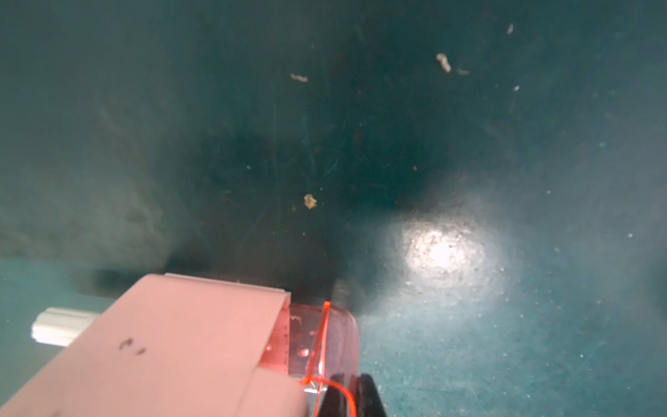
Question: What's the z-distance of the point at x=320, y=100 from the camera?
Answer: approximately 8.2 centimetres

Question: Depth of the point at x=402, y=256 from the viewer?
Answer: approximately 9.8 centimetres

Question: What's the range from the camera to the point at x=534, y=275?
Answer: approximately 9.6 centimetres

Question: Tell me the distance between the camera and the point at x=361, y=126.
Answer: approximately 8.3 centimetres

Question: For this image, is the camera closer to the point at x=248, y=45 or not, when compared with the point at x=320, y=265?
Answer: yes

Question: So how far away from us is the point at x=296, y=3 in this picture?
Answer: approximately 7.4 centimetres

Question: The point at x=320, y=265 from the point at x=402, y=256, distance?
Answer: approximately 2.8 centimetres

